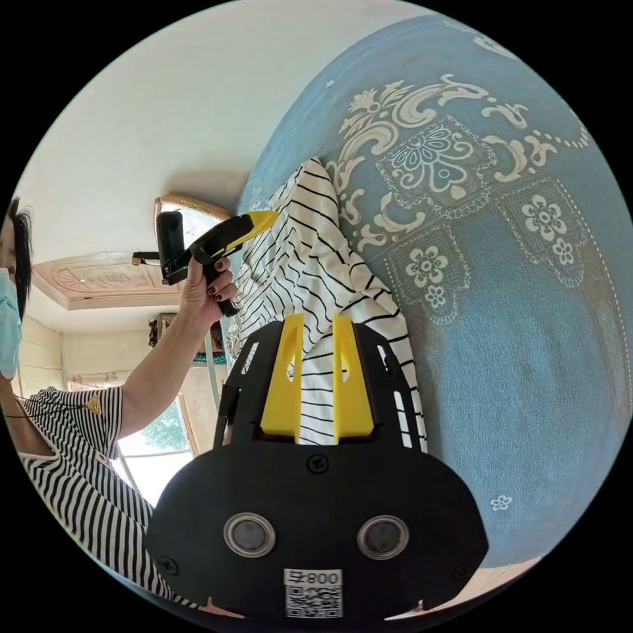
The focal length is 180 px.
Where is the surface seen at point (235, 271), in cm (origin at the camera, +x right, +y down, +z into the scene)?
(-29.4, -17.6, 59.1)

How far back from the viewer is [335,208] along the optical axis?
199mm

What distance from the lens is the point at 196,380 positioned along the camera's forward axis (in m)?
2.143

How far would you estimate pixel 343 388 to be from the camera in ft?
0.241

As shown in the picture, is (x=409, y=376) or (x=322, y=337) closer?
(x=409, y=376)

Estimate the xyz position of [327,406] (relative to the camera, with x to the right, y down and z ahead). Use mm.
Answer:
(10, 114, 236)

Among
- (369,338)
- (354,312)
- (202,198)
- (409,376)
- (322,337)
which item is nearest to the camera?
(369,338)

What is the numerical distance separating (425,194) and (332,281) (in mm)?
131

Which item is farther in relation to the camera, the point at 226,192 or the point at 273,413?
the point at 226,192

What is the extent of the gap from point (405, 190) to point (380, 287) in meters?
0.098

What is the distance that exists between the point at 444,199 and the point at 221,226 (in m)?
0.225

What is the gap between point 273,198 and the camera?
313 mm

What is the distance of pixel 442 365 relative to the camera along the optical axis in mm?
128

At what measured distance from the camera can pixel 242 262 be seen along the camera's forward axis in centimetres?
48.1

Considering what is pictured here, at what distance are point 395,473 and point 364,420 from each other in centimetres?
2.3

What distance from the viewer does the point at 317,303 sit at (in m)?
0.233

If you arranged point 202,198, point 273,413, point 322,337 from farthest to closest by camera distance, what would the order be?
1. point 202,198
2. point 322,337
3. point 273,413

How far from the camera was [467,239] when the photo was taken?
0.340 ft

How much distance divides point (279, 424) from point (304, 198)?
274mm

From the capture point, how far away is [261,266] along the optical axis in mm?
382

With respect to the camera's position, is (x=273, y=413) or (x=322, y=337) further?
(x=322, y=337)

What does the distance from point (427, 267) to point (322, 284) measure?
0.123 meters

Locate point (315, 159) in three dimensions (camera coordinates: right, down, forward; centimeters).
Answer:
(-0.7, -24.7, 21.7)
